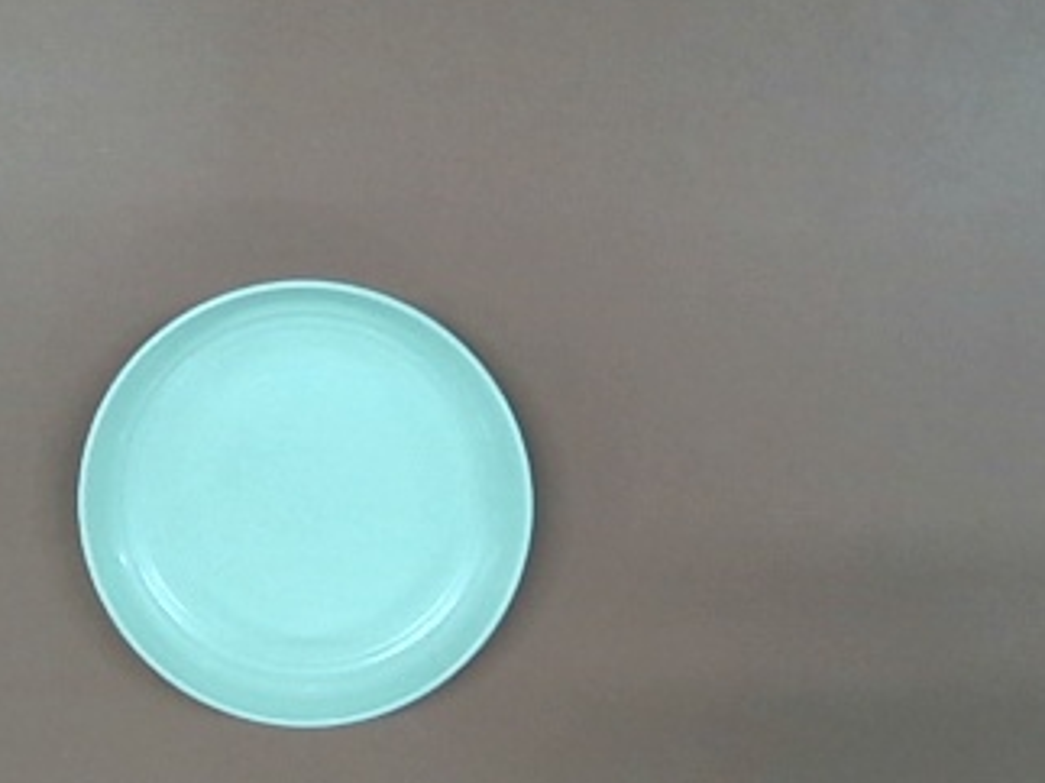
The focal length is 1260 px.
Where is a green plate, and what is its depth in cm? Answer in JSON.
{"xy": [305, 503], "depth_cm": 57.0}
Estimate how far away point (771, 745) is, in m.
0.586
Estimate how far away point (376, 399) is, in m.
0.562
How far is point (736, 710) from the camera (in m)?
0.584
